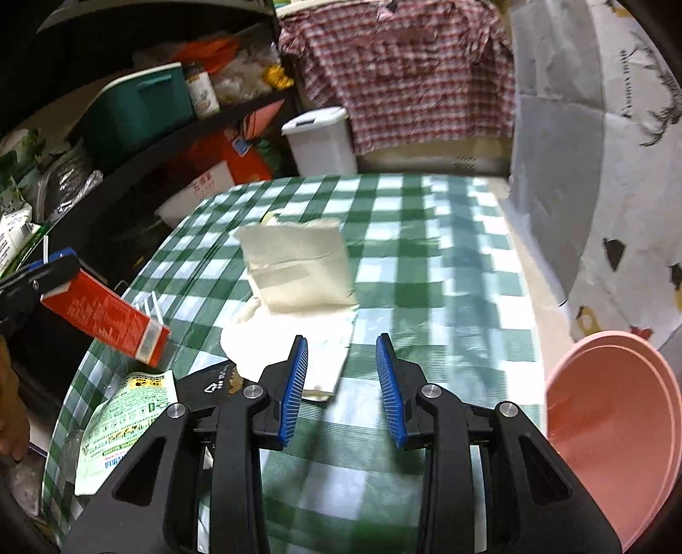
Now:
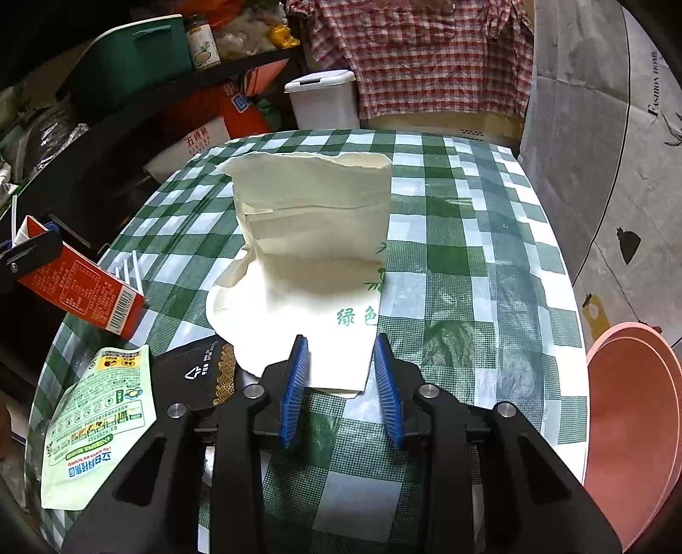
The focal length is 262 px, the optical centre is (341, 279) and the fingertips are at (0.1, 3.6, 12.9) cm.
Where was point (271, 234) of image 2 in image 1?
[271, 283]
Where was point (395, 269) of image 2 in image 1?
[367, 306]
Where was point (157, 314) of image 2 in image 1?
[178, 346]
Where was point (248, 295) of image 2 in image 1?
[255, 330]
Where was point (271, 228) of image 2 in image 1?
[271, 279]
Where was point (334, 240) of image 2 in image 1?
[317, 287]
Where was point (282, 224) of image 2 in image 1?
[279, 275]
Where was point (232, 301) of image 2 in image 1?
[240, 333]
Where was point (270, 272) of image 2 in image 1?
[271, 313]
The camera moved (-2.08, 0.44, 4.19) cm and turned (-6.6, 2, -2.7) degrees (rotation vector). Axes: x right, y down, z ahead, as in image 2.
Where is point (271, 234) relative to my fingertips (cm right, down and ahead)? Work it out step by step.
Same point in image 1: (271, 283)
Lens distortion: too large to triangulate
Estimated depth ≈ 13.8 cm
Right of the camera ≈ -3.8 cm
Down from the camera ≈ -2.5 cm
Offset = (right, down, depth) - fingertips = (-3.8, -2.5, 13.8) - (0.1, 3.6, 12.9) = (-3.9, -6.1, 0.9) cm
Between the fingers? no
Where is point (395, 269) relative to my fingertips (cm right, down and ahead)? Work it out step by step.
Same point in image 1: (367, 306)
Lens distortion: small
With the camera's turn undone = (367, 306) rotated by (6.6, -2, 2.7) degrees = (357, 277)
Disparity in x = 357 - 395 = -38 px
Pixels from centre = 357 - 341 = 16 px
Depth = (focal length · move right - pixels from centre · move ahead) / disparity = (262 · (-2.08) - 16 · 4.19) / (-38) = (-544.96 - 67.04) / (-38) = -612 / (-38) = 16.1 cm
Right of the camera = (x - centre x) · depth / focal length = (395 - 341) · 16.1 / 262 = 3.3 cm
Down from the camera = (y - centre y) · depth / focal length = (269 - 279) · 16.1 / 262 = -0.6 cm
Offset = (right, down, depth) - fingertips = (3.3, -0.6, 16.1) - (0.1, 3.6, 12.9) = (3.2, -4.2, 3.2) cm
Between the fingers? no
